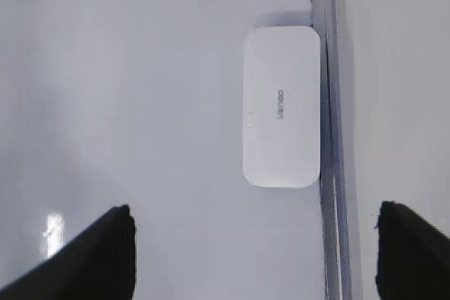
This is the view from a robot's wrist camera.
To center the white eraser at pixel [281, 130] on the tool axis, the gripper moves 25 mm to the right and 66 mm down.
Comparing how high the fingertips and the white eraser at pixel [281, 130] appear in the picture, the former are lower.
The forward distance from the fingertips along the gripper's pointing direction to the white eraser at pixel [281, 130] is 221 mm.
